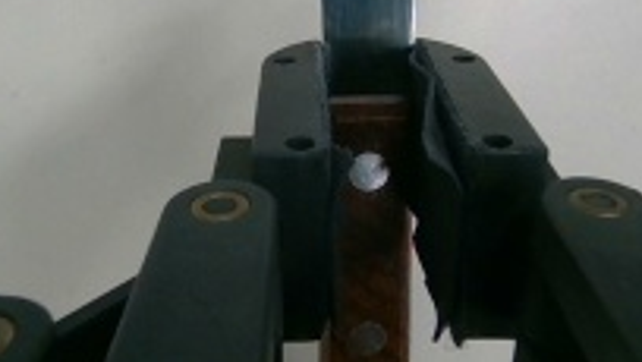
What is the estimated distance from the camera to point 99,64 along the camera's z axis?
127mm

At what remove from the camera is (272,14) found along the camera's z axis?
0.446ft

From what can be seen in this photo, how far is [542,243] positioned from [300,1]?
82 millimetres

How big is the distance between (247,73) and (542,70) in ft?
0.23

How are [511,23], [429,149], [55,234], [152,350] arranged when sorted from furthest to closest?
[511,23], [55,234], [429,149], [152,350]

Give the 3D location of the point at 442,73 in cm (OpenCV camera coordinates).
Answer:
(1.7, -1.5, 9.5)

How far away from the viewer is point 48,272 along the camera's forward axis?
0.13 m

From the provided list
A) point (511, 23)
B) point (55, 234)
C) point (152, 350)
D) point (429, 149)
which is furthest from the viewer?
point (511, 23)

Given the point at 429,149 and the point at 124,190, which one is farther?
the point at 124,190

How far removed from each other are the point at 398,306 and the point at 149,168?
0.06 m

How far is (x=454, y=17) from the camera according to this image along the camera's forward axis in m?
0.15

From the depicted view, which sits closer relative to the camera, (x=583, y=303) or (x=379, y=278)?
(x=583, y=303)

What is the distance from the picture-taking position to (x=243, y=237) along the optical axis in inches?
2.71

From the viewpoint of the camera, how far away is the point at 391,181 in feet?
0.32

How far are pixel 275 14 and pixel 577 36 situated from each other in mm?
73

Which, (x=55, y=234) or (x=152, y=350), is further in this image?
(x=55, y=234)

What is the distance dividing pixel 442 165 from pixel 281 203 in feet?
0.07

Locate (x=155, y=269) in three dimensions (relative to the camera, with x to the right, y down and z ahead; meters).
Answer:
(-0.015, 0.008, 0.065)

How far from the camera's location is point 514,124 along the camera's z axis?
3.23 inches

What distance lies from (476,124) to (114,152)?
0.07 m

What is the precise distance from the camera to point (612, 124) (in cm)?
16.3

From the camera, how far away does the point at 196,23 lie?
0.432ft

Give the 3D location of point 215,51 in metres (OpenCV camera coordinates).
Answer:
(-0.021, -0.026, 0.133)
